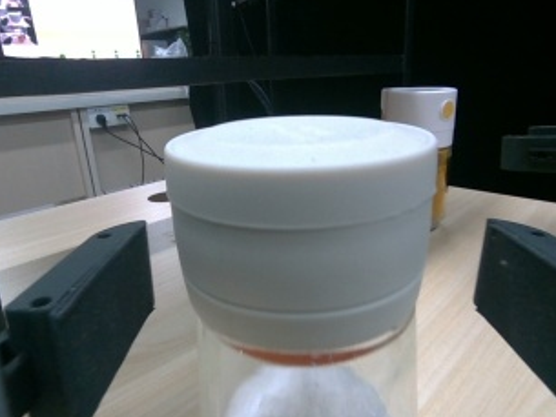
Point (39,183) or point (212,199): which one is farther away from the camera?
Point (39,183)
As seen in the photo, which lies farther from the camera: point (230,24) or point (429,361)?
Point (230,24)
How far into the scene is point (285,210), counting from the camera, in inches?
2.5 inches
If I'm looking through this camera, how far away is point (360,366), in inches?
3.1 inches
What's the range from the camera to point (316,155), in inches?
2.7 inches
